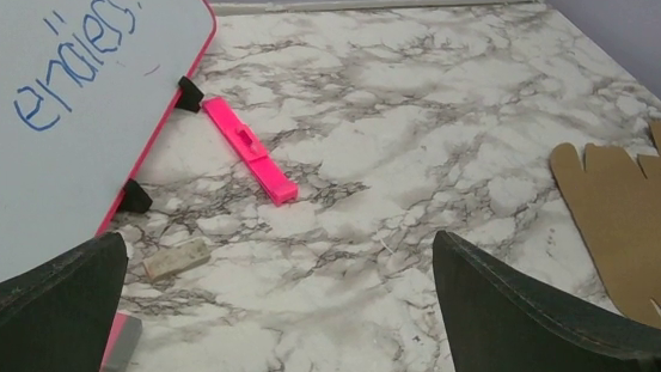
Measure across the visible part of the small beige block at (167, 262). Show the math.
True size ≈ 5.3 cm
Edge pixels: (146, 270), (207, 248)
Size in pixels = sqrt((207 - 146)^2 + (270 - 248)^2) = 65 px
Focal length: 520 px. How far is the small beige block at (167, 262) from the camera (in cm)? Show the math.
Distance = focal length * true size / size in pixels = 520 * 5.3 / 65 = 42.4 cm
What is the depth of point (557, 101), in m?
0.733
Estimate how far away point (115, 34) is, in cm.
48.5
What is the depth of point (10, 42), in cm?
38.8
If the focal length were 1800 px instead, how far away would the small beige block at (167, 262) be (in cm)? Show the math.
Distance = focal length * true size / size in pixels = 1800 * 5.3 / 65 = 146.8 cm
